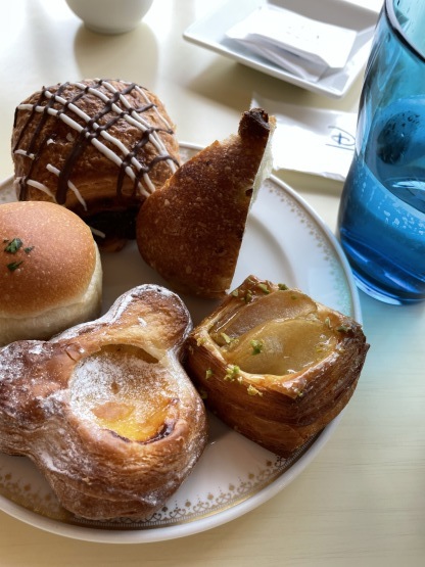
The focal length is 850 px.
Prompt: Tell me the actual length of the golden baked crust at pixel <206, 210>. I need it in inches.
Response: 3.9 inches.

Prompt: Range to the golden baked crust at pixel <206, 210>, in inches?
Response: 17.1 inches.

